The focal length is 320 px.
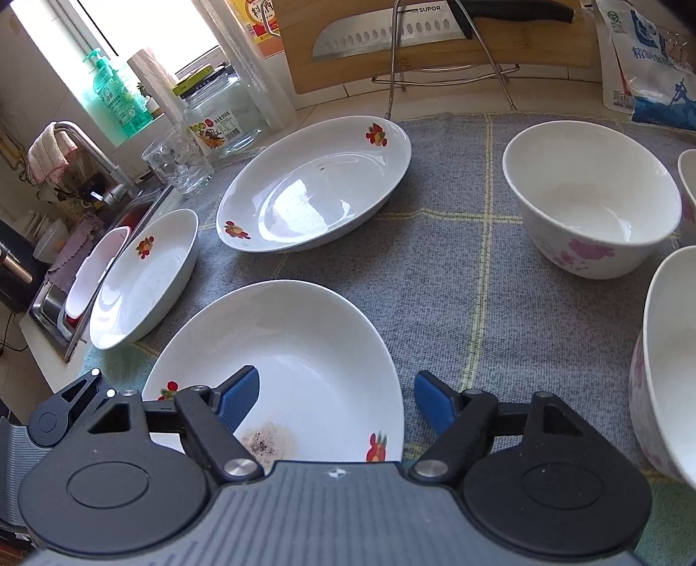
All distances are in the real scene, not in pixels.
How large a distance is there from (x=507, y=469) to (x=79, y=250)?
1132 mm

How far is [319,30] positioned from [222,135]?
21.7 centimetres

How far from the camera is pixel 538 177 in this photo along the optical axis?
164mm

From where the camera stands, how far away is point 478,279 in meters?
0.18

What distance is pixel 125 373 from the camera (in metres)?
0.26

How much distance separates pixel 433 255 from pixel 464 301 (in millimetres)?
41

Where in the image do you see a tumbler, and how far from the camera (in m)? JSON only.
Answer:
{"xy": [179, 161], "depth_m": 0.375}

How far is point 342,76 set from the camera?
0.31 metres

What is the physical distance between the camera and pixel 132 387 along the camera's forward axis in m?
0.25

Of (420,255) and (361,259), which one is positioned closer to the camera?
(420,255)

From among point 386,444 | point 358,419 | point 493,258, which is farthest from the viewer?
point 493,258

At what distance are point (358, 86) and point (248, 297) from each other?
0.38 m

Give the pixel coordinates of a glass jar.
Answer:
[218, 113]

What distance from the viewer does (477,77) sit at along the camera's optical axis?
0.992 feet

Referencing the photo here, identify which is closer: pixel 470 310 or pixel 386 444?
pixel 386 444

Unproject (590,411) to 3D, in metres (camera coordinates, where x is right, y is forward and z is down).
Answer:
(0.122, 0.113, 0.054)

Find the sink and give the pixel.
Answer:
(57, 301)

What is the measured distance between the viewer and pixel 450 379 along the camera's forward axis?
0.15 meters

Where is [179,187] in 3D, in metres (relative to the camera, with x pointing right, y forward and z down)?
(-0.227, 0.407, -0.160)

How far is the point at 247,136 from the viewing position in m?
0.44
